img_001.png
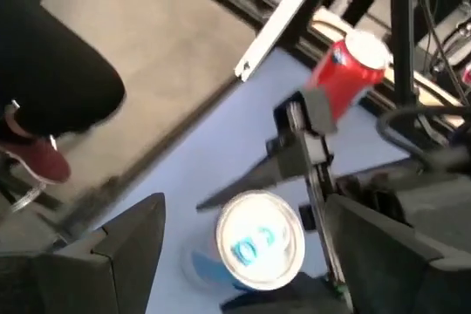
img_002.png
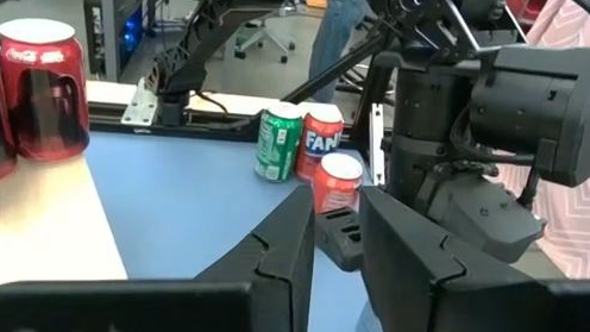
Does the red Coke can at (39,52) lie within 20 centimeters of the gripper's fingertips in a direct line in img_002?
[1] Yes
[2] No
2
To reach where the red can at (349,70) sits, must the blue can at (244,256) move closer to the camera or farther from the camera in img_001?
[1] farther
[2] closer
1
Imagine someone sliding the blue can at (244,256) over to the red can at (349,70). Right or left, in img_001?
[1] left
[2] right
2
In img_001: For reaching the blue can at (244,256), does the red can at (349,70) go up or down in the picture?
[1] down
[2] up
1
